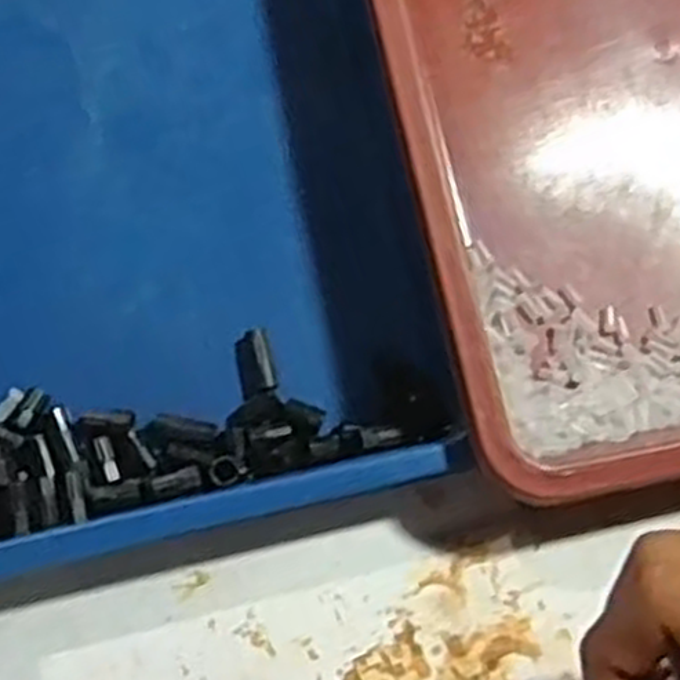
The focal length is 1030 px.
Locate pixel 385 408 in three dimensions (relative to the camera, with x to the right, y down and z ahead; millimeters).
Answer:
(18, 25, 385)

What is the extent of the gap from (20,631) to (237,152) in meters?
0.185

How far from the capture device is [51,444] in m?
0.372

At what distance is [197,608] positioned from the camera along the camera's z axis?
1.168ft

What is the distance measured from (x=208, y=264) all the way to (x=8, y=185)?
0.079 m

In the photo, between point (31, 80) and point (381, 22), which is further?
point (31, 80)

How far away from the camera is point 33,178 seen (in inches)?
15.64

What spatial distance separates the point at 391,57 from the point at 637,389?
155 millimetres

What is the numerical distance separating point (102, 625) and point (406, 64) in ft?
0.704

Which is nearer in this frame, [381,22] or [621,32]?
[381,22]

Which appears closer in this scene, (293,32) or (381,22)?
(381,22)

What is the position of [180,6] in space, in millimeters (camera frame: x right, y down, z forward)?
(-63, -135, 414)

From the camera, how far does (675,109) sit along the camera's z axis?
42.5cm

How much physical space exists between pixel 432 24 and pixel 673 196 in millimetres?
124

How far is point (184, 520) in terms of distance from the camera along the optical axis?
0.361 m

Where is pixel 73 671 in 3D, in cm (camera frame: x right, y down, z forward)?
(-8.3, 10.3, 34.6)

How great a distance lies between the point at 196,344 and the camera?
390 mm

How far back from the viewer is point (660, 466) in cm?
34.7

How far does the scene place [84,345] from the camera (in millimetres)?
385

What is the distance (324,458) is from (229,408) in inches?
1.70

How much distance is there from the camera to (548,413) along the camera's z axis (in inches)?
14.81
